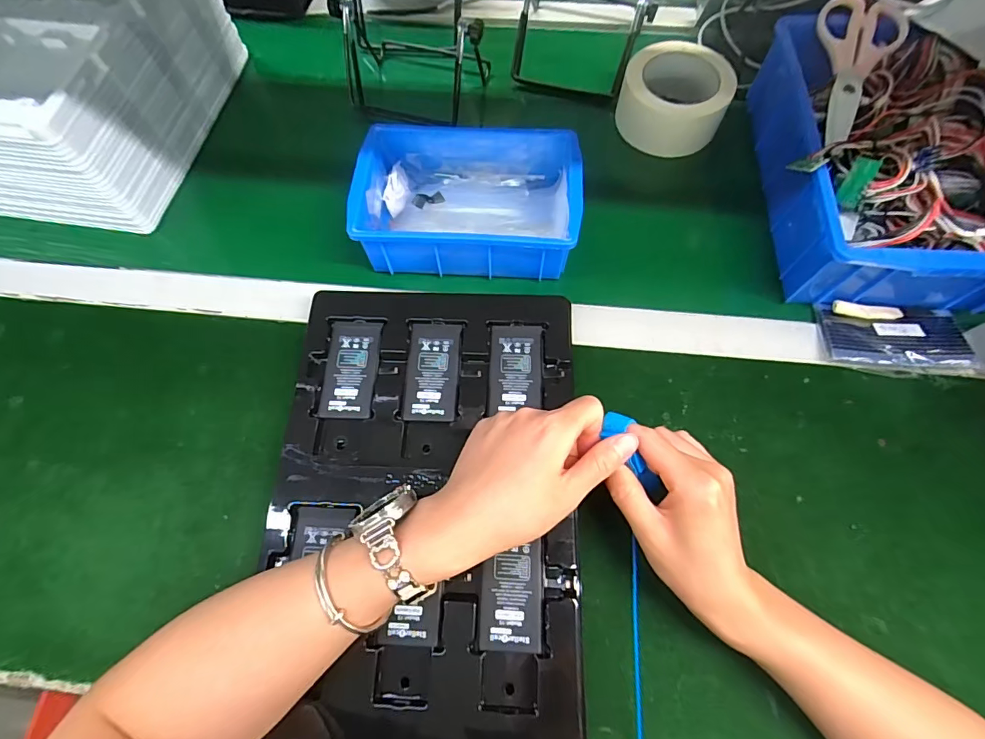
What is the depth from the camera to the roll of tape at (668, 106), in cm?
48.2
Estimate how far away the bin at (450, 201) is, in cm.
43.7
